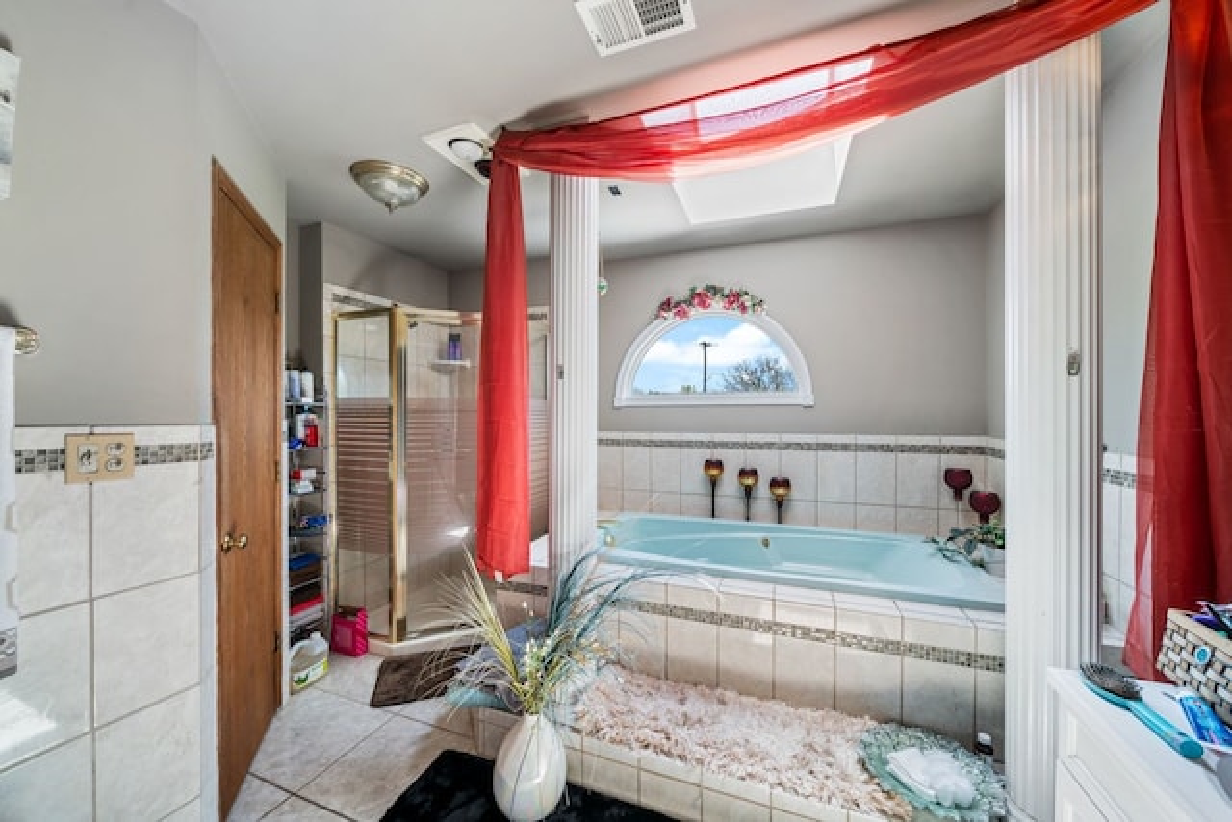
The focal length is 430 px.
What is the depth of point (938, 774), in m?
1.151
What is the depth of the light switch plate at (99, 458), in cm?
101.0
